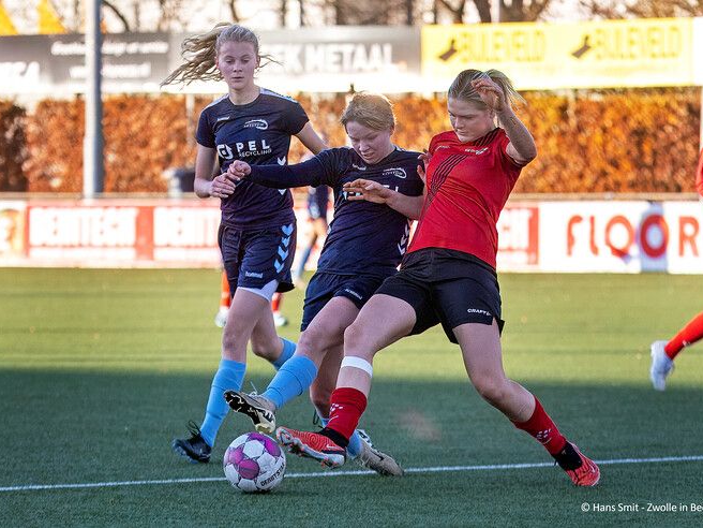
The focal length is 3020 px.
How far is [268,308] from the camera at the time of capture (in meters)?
15.1

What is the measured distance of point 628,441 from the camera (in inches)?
609

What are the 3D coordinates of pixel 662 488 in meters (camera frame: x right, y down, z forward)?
(1.31, 0.95, 12.76)

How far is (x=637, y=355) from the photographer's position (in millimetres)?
24118

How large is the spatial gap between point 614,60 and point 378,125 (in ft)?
166

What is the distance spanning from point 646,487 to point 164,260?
32.9 m

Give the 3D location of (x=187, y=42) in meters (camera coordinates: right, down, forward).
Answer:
(-0.86, -1.15, 15.76)

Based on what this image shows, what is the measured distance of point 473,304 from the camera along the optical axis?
1230cm

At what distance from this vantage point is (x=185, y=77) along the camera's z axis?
15997mm

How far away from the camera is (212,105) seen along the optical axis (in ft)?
50.4

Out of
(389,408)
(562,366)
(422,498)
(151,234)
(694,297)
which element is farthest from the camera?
(151,234)

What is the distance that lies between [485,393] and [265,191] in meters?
3.19

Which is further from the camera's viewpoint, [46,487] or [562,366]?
[562,366]

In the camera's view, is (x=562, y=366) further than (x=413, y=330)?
Yes

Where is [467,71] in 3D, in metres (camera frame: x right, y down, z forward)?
(0.48, -0.79, 12.49)

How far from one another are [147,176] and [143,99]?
6.02 ft

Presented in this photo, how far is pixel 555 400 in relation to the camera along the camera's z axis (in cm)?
1877

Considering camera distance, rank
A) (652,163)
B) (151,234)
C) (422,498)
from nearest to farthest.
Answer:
(422,498), (151,234), (652,163)

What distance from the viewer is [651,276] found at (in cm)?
4195

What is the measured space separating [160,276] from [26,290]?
15.6 feet

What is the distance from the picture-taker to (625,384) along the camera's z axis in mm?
20476

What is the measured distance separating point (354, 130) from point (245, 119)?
198cm

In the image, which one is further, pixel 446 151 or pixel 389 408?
pixel 389 408
